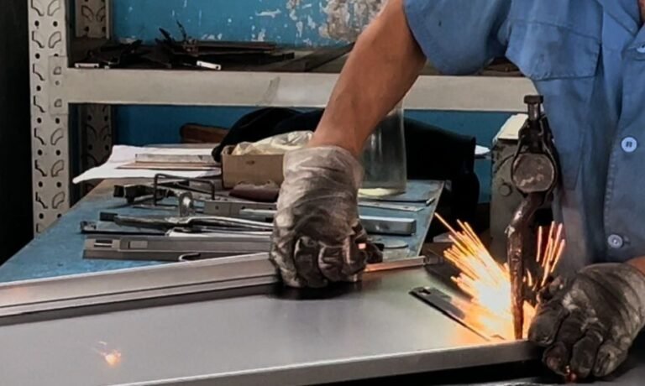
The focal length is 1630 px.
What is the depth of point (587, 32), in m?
2.311
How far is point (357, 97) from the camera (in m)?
2.506
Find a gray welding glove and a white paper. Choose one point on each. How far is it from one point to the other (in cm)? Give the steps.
Gray welding glove: at (321, 219), depth ~ 236.7 cm
White paper: at (130, 157), depth ~ 337.5 cm
Offset in the image plane ~ 41.2 cm
Depth offset = 337.5 - 236.7 = 100.8 cm
Straight-line distance = sqrt(offset in the image plane**2 + depth offset**2) = sqrt(41.2**2 + 100.8**2) = 108.9 cm
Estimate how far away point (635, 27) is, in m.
2.265
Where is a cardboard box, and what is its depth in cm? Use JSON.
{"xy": [250, 169], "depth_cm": 309.6}
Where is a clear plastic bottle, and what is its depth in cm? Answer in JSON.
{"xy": [385, 158], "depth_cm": 311.9}
